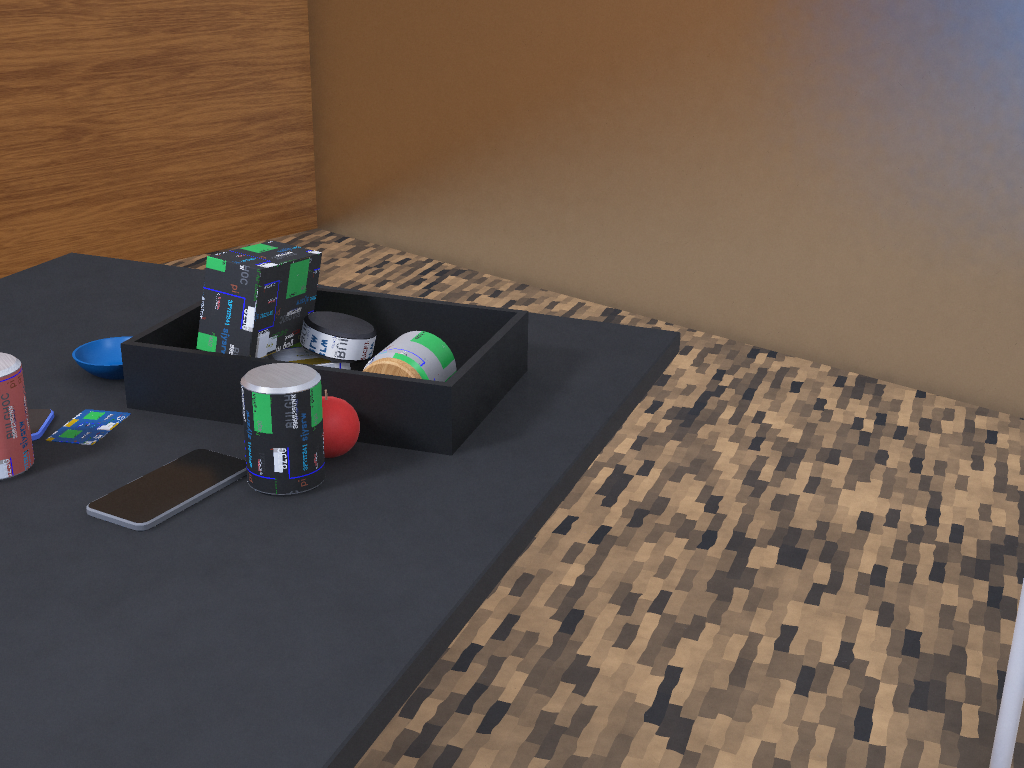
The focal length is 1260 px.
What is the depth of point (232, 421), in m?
1.35
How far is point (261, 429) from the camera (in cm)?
116.1
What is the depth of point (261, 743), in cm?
84.4
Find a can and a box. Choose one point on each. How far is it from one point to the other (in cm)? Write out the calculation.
Can: pixel (338, 337), depth ~ 141.8 cm
Box: pixel (257, 298), depth ~ 134.0 cm
Difference across the image ~ 8.5 cm
Depth difference = 141.8 - 134.0 = 7.8 cm
Distance = sqrt(difference across the image**2 + depth difference**2) = sqrt(8.5**2 + 7.8**2) = 11.5 cm
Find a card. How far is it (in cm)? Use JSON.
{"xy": [88, 427], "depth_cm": 133.2}
